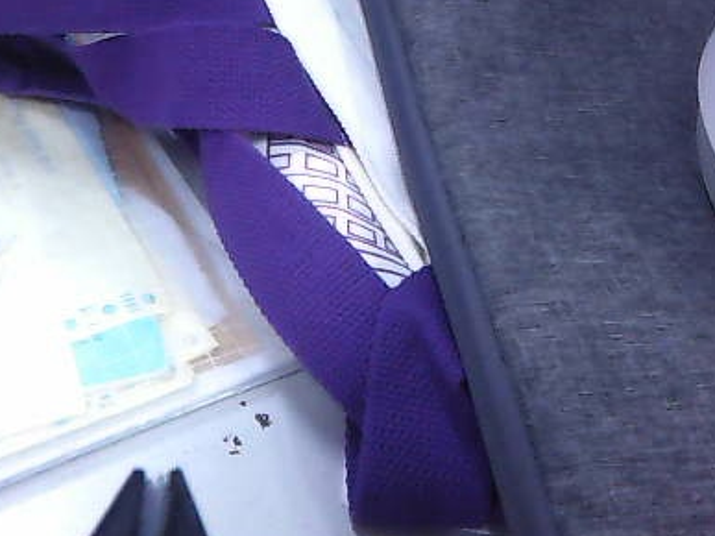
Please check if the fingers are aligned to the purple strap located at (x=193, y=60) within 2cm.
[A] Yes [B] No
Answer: B
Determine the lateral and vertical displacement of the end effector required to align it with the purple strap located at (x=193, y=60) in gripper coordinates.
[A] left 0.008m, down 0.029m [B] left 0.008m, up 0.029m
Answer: A
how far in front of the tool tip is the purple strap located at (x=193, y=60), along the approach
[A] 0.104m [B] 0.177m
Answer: B
